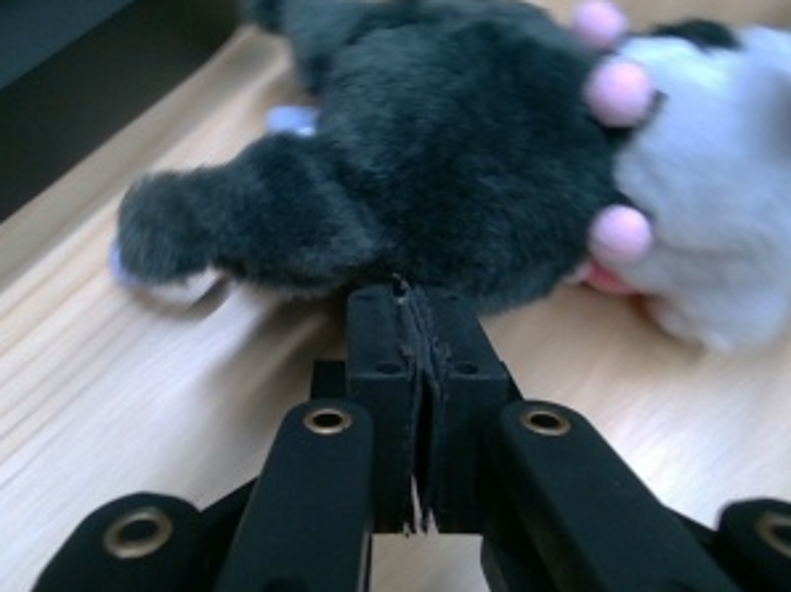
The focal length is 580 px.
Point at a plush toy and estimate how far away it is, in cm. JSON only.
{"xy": [744, 163], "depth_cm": 9.6}
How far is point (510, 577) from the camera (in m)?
0.064
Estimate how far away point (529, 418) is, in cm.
6.6
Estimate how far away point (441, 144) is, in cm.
10.3
